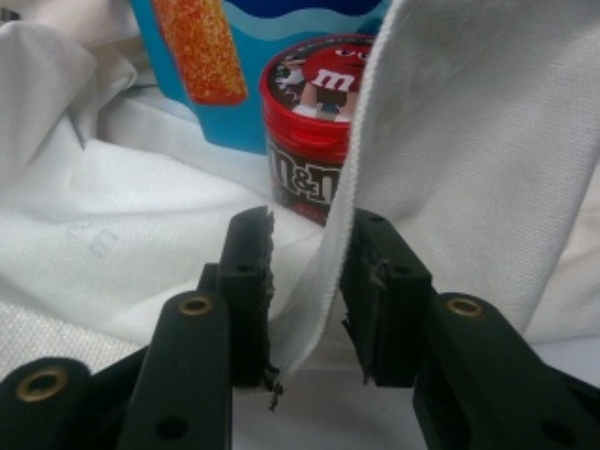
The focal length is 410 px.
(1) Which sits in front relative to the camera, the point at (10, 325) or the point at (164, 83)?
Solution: The point at (10, 325)
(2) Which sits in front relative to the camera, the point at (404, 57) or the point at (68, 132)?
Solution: The point at (404, 57)
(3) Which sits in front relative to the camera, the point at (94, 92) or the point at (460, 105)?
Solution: The point at (460, 105)
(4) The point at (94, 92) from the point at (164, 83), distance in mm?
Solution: 48 mm
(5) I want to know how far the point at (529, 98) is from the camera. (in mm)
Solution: 90 mm
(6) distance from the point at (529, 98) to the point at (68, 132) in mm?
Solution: 208 mm
